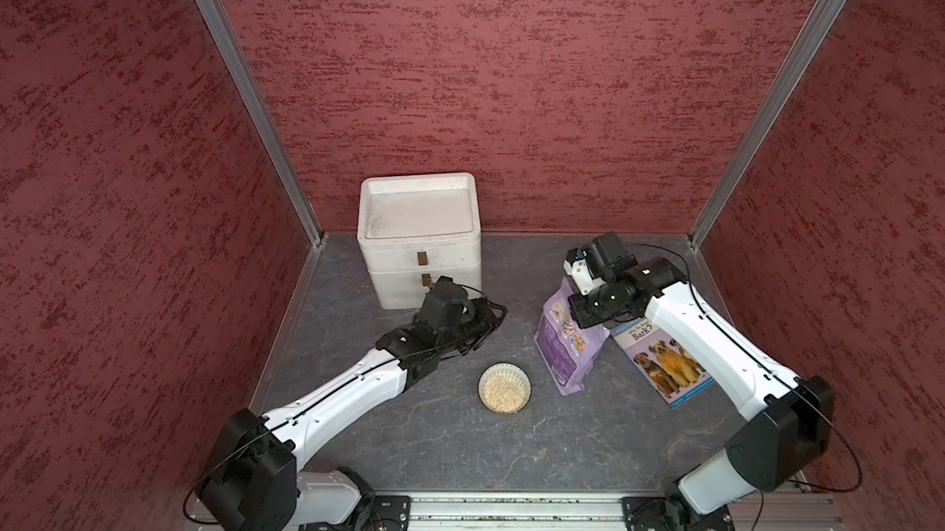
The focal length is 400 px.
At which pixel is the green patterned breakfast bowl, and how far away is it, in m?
(503, 388), 0.866 m
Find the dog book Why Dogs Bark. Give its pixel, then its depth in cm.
(665, 374), 92.6 cm
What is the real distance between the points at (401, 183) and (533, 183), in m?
0.37
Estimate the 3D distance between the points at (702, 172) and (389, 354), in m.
0.98
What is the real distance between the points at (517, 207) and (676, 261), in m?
0.50
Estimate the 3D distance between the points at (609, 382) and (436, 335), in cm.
51.1
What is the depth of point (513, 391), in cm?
86.3
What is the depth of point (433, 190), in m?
0.98
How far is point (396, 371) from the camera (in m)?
0.55
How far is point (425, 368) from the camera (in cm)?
59.5
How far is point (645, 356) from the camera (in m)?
0.97
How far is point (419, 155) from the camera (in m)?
1.05
